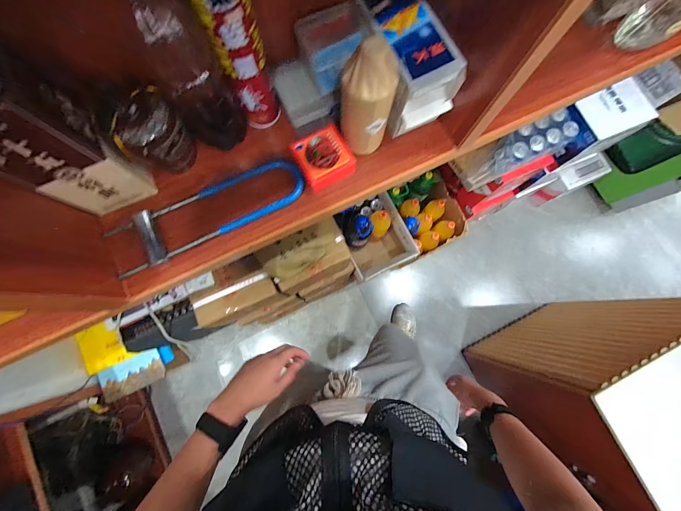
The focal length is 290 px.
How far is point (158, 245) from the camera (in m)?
0.482
